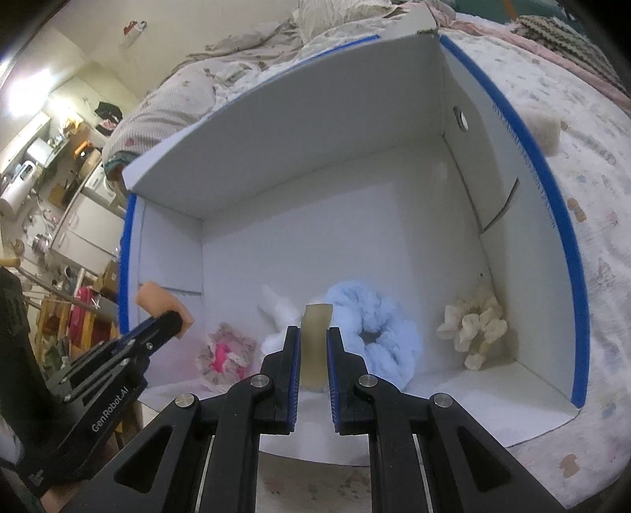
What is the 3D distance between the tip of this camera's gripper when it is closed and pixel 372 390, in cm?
6.0

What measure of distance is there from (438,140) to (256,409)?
10.19 inches

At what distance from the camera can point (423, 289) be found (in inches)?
7.31

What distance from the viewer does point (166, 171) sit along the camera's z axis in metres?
0.20

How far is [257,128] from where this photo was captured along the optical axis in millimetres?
178

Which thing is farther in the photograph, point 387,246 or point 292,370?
point 387,246

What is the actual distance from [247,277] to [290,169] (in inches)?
5.06

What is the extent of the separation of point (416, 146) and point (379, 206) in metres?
0.08

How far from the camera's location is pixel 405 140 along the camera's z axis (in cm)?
20.3

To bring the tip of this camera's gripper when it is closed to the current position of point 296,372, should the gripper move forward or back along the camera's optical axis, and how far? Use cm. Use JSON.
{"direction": "back", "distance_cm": 4.2}

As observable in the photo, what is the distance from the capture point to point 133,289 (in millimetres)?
203

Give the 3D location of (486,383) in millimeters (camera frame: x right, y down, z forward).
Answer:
(114, 72, 118)

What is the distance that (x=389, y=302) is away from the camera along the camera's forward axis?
173 millimetres

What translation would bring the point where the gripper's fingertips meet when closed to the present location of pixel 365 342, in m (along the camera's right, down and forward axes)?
(0.036, 0.013, 0.039)

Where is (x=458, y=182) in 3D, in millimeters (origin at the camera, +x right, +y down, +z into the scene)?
(131, -82, 181)

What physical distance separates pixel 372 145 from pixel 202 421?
0.814ft

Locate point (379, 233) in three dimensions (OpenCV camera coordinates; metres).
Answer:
(0.059, -0.035, 0.209)

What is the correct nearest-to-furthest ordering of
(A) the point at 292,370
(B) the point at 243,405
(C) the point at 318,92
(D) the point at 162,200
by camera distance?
(B) the point at 243,405 → (A) the point at 292,370 → (C) the point at 318,92 → (D) the point at 162,200

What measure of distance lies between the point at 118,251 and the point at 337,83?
277.0cm

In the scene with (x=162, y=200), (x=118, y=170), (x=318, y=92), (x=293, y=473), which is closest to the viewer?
(x=318, y=92)

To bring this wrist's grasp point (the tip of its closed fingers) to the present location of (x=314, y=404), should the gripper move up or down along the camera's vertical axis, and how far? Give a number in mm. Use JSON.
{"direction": "down", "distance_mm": 46}

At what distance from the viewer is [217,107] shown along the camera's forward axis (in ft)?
2.14

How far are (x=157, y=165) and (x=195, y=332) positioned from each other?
201 millimetres

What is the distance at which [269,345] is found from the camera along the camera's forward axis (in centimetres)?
18.7

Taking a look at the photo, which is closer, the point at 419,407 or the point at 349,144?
the point at 419,407

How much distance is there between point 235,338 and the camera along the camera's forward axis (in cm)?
24.3

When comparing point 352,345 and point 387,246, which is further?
point 387,246
